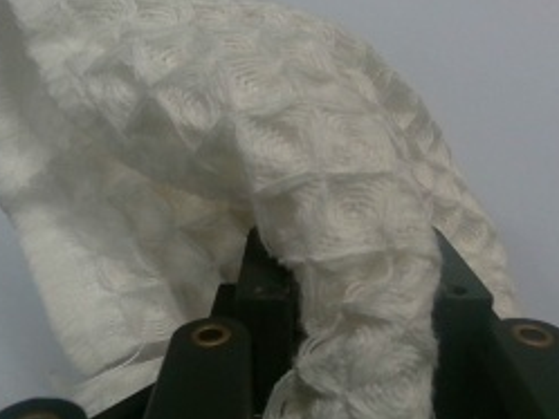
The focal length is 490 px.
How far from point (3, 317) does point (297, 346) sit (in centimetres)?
16.7

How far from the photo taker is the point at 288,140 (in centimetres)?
8.3

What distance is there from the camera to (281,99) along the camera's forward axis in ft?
0.287

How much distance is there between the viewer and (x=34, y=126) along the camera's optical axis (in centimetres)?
12.9

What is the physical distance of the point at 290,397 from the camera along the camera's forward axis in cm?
7.8

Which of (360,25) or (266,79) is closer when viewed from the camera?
(266,79)

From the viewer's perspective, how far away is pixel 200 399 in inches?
2.33

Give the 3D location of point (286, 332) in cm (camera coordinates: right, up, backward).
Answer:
(0.1, -2.0, -7.8)

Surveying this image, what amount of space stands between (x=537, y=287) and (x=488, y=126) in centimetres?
9.3

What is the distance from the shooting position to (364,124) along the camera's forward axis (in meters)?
0.089

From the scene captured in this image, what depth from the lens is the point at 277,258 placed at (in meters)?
0.086

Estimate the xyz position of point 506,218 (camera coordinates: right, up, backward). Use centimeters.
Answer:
(10.6, -0.4, -22.4)

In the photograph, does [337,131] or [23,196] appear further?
[23,196]

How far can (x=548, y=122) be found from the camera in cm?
25.8

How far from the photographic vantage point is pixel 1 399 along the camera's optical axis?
0.182 metres

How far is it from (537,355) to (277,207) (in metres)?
0.045

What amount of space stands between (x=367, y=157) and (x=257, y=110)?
0.021 meters

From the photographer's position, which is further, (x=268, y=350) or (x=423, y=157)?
(x=423, y=157)

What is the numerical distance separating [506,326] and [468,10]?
294 millimetres

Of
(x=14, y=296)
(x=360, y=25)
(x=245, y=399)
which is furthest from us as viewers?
(x=360, y=25)

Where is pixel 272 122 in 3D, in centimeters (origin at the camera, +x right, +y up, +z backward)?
(-0.1, 1.5, -8.4)

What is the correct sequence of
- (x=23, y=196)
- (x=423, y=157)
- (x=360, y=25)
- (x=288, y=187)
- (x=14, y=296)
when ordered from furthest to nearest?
(x=360, y=25), (x=14, y=296), (x=423, y=157), (x=23, y=196), (x=288, y=187)

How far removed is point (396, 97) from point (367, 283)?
0.271 ft
